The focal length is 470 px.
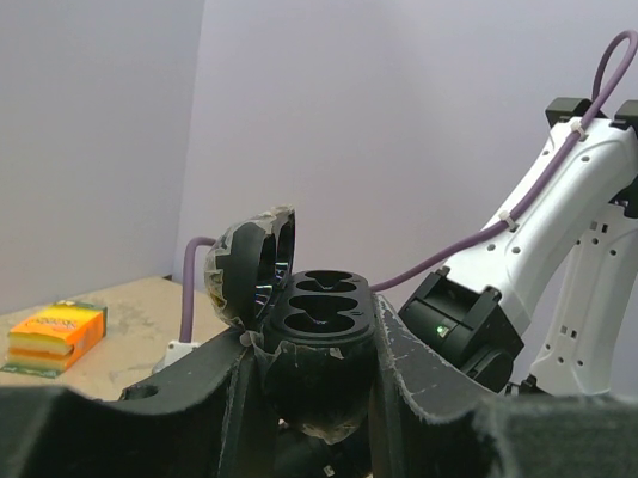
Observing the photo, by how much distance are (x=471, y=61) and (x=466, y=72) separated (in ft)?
0.058

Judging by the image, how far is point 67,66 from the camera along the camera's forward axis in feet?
2.387

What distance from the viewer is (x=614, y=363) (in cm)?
69.3

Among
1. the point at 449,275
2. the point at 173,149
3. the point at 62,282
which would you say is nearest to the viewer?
the point at 449,275

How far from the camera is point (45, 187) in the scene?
751 mm

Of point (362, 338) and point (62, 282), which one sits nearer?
point (362, 338)

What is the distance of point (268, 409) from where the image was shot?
4.06 inches

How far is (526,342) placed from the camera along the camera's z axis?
2.469 feet

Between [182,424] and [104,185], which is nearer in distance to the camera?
[182,424]

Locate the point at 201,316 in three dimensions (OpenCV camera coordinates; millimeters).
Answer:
(-211, 139, 857)

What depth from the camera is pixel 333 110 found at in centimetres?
84.6

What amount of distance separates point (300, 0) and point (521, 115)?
44.9 cm

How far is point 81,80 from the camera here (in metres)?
0.755

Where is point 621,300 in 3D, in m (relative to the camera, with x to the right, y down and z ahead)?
(0.277, 0.057, 0.406)

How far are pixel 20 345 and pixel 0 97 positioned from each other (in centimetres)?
33.8

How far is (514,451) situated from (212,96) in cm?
100.8

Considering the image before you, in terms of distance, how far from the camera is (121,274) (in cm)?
93.8
